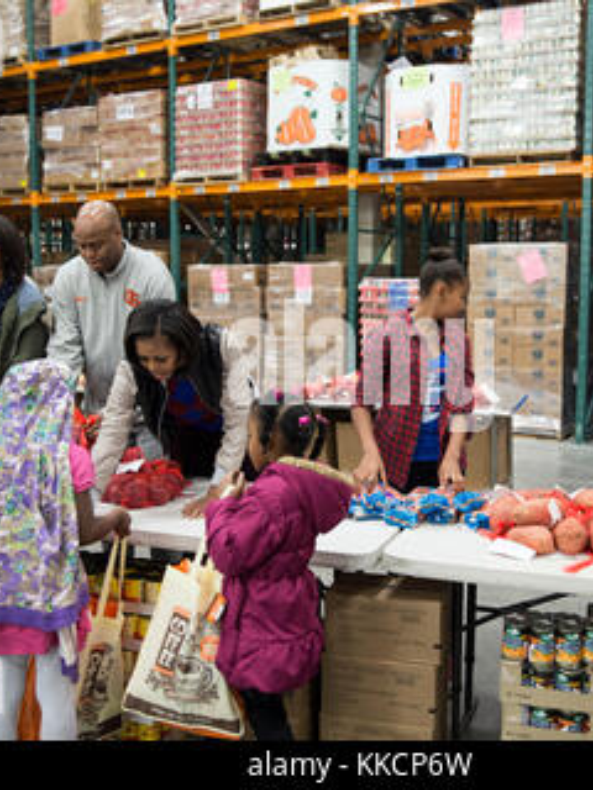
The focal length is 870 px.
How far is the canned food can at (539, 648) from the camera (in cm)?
267.2
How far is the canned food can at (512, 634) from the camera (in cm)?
272.3
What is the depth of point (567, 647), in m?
2.666
